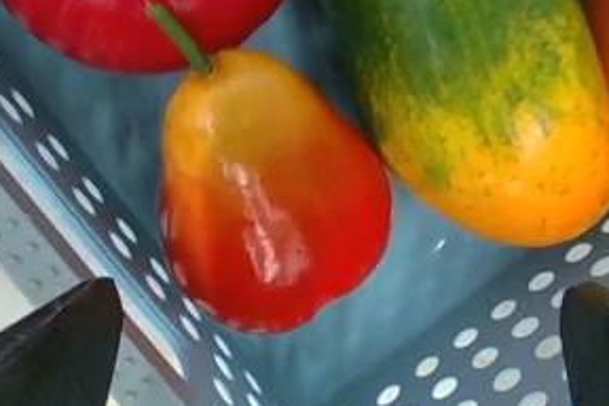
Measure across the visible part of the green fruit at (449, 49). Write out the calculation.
Actual span ≈ 6.1 cm
Edges: (355, 83), (578, 4)
Span in the image = √((578 - 355)² + (83 - 4)²) = 237 px
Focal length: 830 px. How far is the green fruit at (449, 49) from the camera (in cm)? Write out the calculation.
Depth = focal length · actual span / span in the image = 830 · 6.1 / 237 = 21.4 cm
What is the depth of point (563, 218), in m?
0.222
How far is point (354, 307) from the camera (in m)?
0.271
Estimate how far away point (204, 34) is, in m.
0.190
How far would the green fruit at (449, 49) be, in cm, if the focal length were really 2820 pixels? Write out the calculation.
Depth = focal length · actual span / span in the image = 2820 · 6.1 / 237 = 72.6 cm
